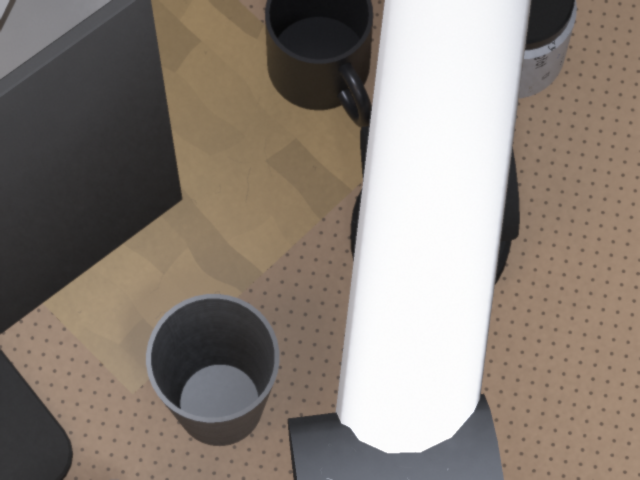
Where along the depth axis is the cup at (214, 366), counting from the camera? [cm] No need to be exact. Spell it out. one hundred fifty centimetres
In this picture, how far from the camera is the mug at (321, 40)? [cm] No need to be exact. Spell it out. one hundred fifty-eight centimetres
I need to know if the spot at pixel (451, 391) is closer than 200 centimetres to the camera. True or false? true
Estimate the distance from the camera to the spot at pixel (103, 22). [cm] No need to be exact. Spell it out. one hundred fifteen centimetres
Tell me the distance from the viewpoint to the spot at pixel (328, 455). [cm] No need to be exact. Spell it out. ninety-nine centimetres
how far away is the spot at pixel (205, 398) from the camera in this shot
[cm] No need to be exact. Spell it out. one hundred fifty centimetres
